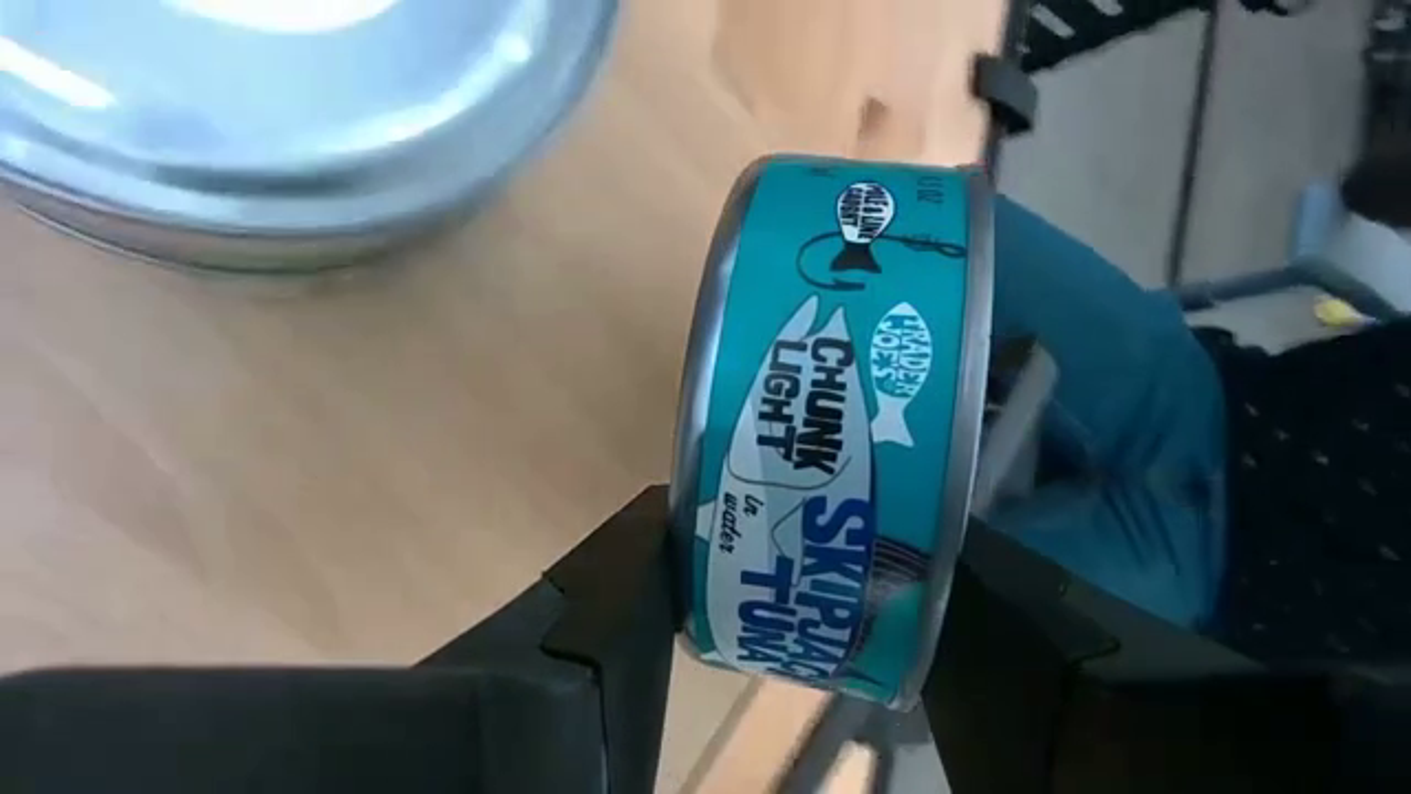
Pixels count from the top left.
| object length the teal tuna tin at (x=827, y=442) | 6.8 centimetres |
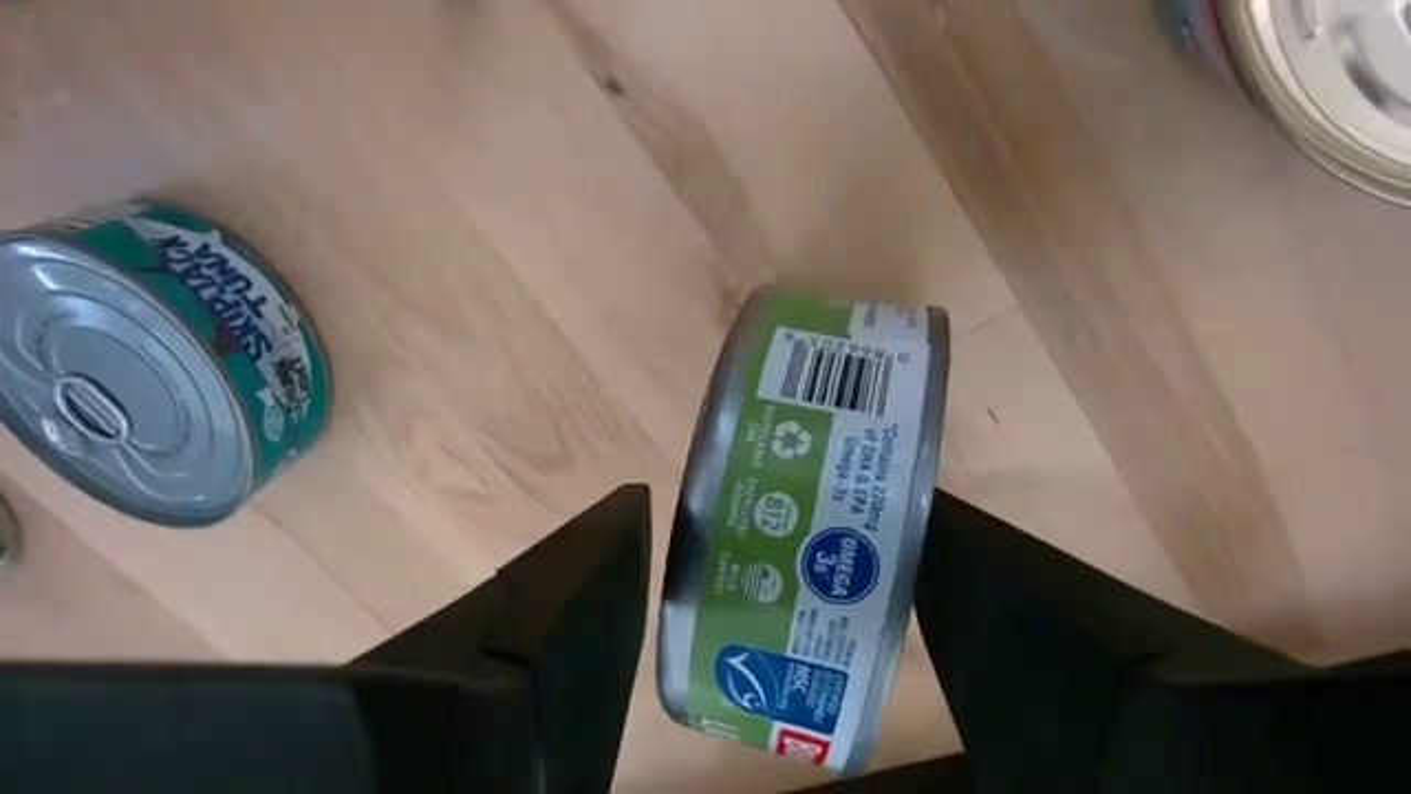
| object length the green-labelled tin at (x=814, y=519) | 6.3 centimetres |
